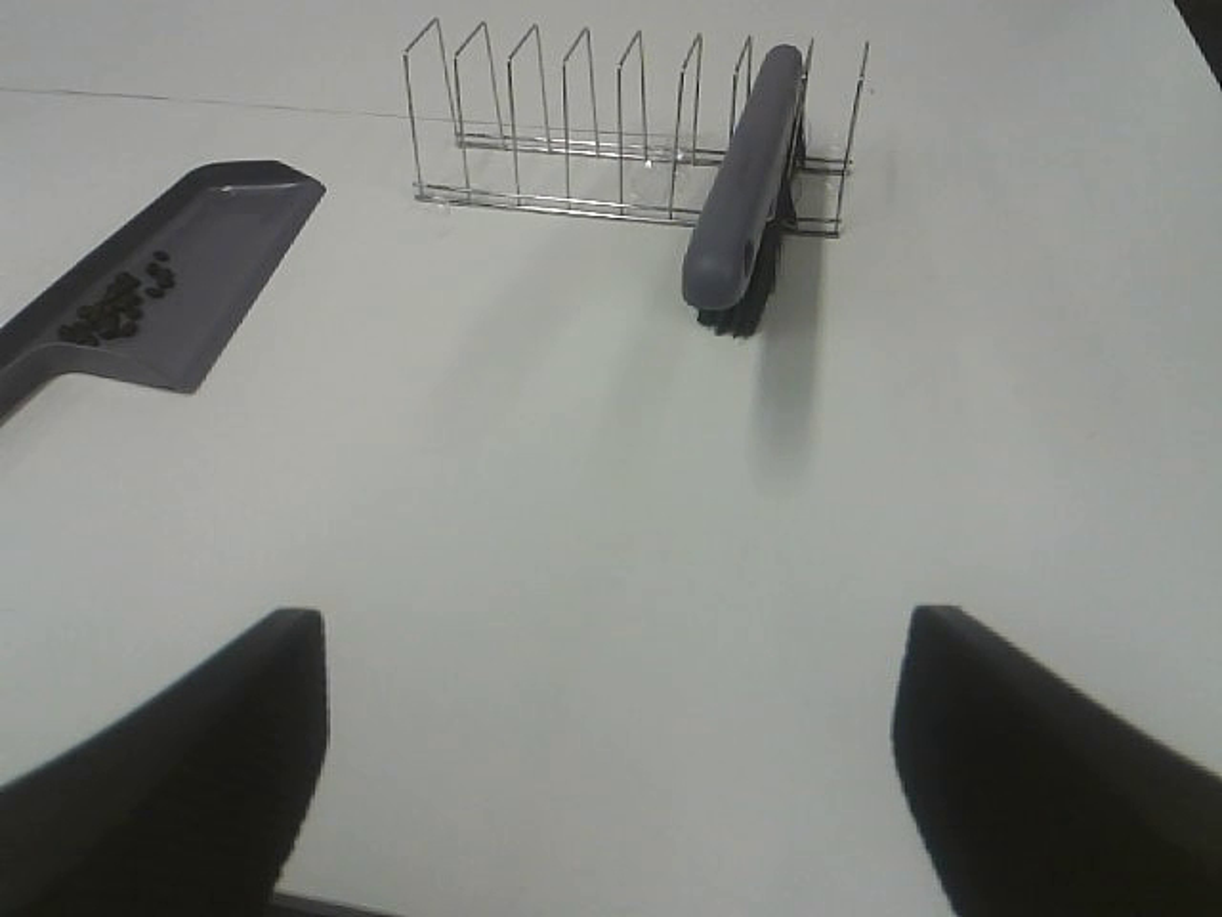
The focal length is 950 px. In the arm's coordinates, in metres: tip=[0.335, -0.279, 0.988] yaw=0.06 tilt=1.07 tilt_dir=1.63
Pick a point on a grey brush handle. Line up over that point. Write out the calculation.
Grey brush handle: at (718, 262)
Where the gripper would land: below the picture
Gap right in the picture ≈ 0.050 m
Gap up in the picture ≈ 0.254 m
Picture right, in the arm's axes = (cos(yaw), sin(yaw)) = (cos(0.06), sin(0.06)) = (0.998, 0.060)
Picture up, in the arm's axes = (-sin(yaw), cos(yaw)) = (-0.060, 0.998)
Move = gap right × picture right + gap up × picture up = 0.050 × (0.998, 0.060) + 0.254 × (-0.060, 0.998) = (0.035, 0.256) m
New position = tip + move = (0.335, -0.279) + (0.035, 0.256) = (0.370, -0.023) m
Length of the move = √(0.035² + 0.256²) = 0.258 m
Lined up to begin with (within 0.02 m)? 0.258 ≥ 0.02, so no
